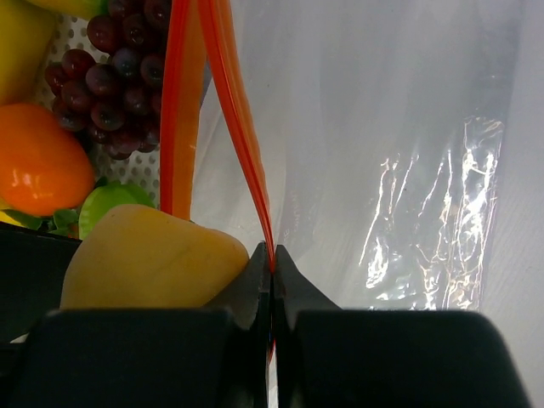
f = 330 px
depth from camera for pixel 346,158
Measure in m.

0.249

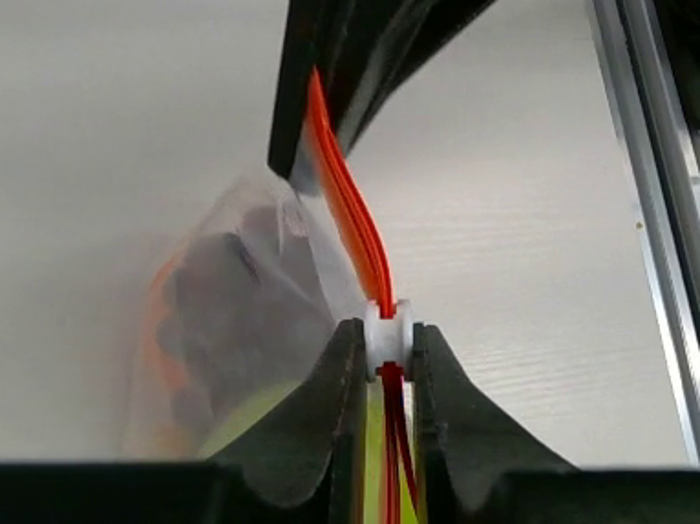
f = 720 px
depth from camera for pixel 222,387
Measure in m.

0.373

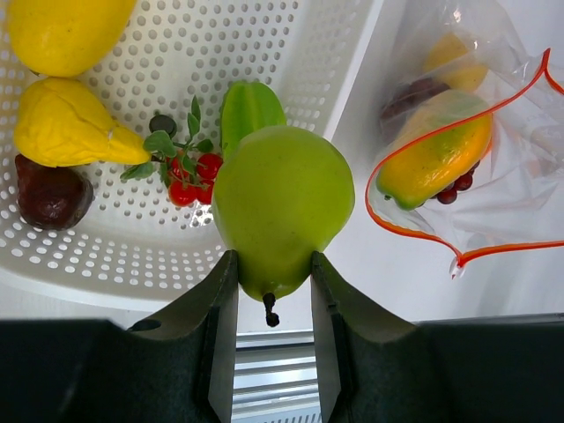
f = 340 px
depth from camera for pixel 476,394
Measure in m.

0.030

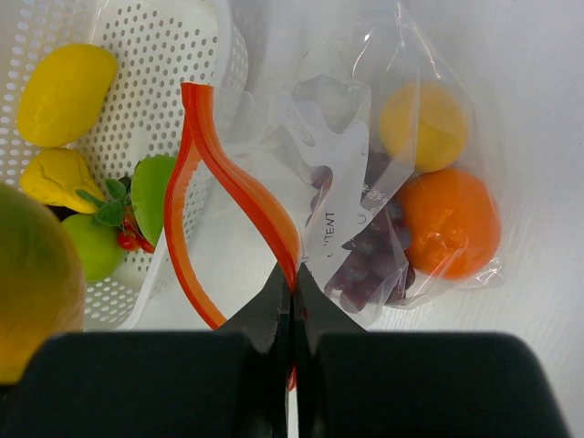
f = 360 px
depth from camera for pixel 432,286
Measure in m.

0.296

